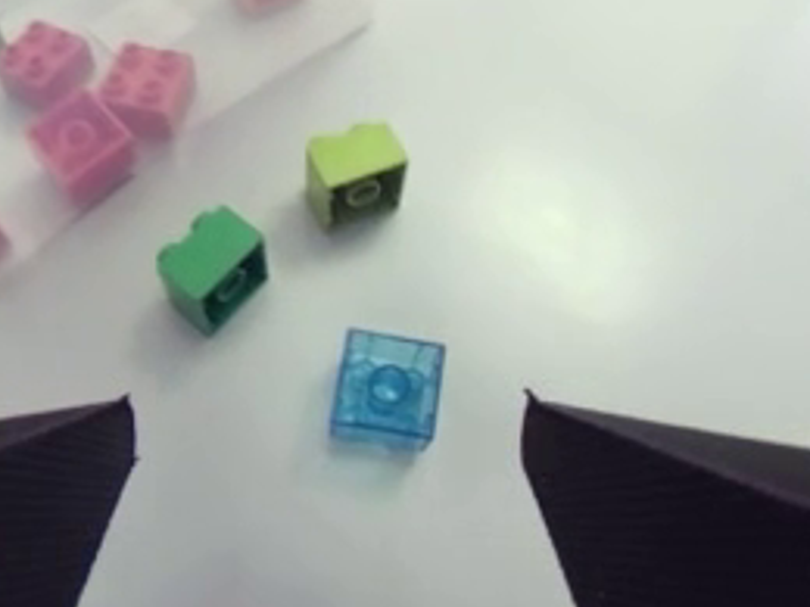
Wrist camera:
Measured from the camera, the blue brick near x=387, y=387 is 21.5 centimetres away.
The true width of the blue brick near x=387, y=387 is 3.3 centimetres.
